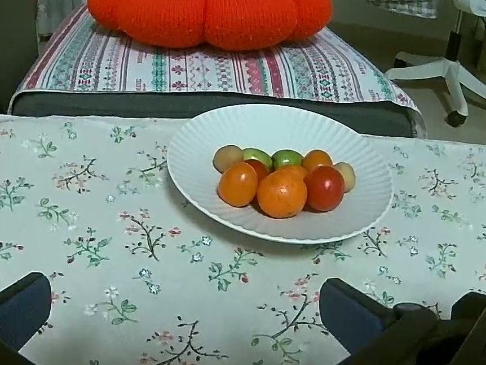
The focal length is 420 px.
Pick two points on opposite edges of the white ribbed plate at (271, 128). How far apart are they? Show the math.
True size ≈ 21.1 cm
Edge pixels: (169, 146), (391, 201)
Size in pixels = sqrt((391 - 169)^2 + (201 - 146)^2) = 229 px
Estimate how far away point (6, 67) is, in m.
0.60
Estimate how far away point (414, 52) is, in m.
1.87
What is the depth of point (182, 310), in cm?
29.8
